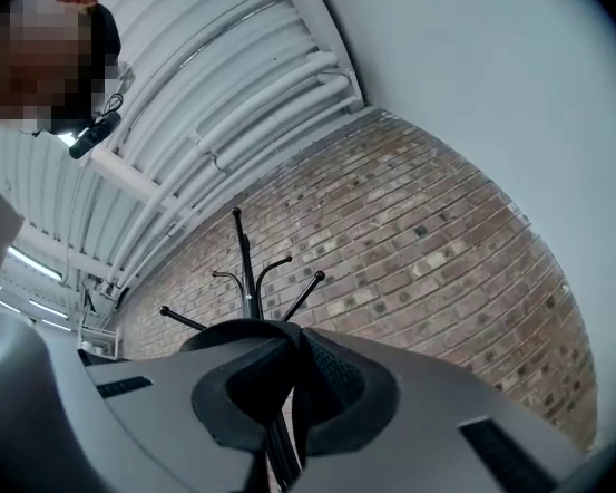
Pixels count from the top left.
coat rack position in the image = 247,281
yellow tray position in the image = Not in view
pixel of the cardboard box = Not in this picture
